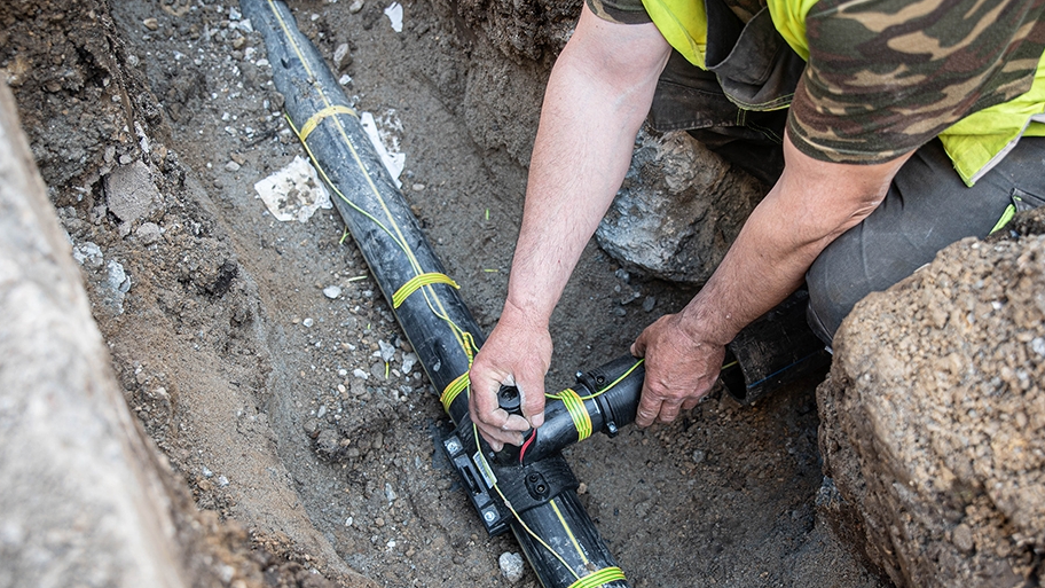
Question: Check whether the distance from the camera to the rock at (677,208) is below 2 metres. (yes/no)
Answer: Yes

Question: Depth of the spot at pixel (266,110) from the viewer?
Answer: I'd say 1.65 metres.

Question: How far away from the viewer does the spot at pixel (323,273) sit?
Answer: Around 1.56 metres.

